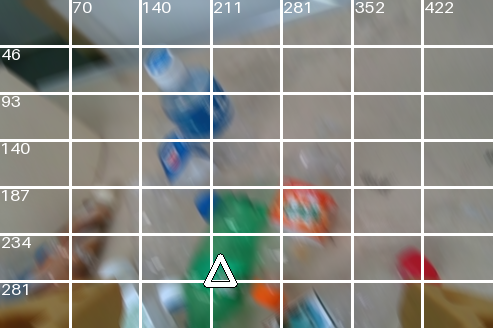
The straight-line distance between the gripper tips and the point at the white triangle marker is 21.8 centimetres.
